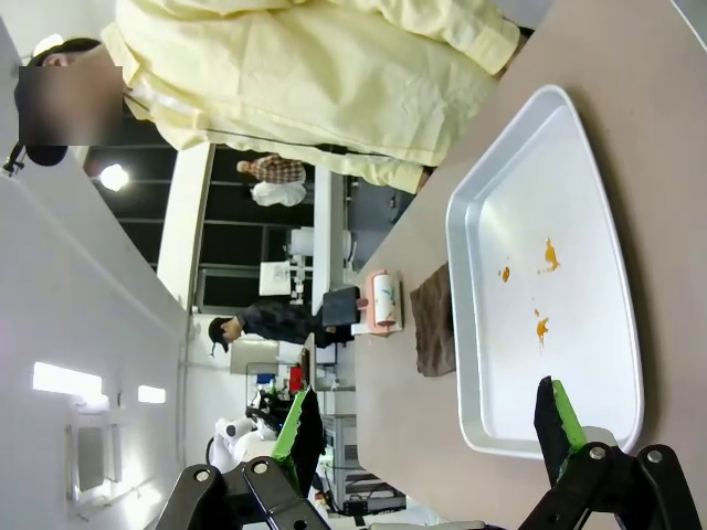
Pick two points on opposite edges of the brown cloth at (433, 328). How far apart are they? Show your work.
Actual size ≈ 16.3 cm
Endpoints: (429, 279), (438, 375)
Size in the image = √((438 − 429)² + (375 − 279)²) = 96 px
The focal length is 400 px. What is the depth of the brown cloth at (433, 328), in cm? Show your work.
Depth = focal length × actual size ÷ size in the image = 400 × 16.3 ÷ 96 = 67.9 cm
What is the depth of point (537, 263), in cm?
39.7
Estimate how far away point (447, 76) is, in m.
0.573
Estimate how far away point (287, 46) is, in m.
0.547
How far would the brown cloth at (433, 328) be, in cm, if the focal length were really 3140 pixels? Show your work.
Depth = focal length × actual size ÷ size in the image = 3140 × 16.3 ÷ 96 = 533.1 cm
